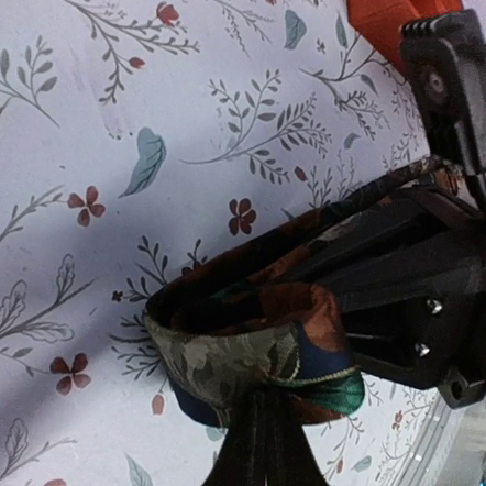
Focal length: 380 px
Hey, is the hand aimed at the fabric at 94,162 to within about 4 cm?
no
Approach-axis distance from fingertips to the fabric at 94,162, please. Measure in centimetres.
Estimated 4.9 cm.
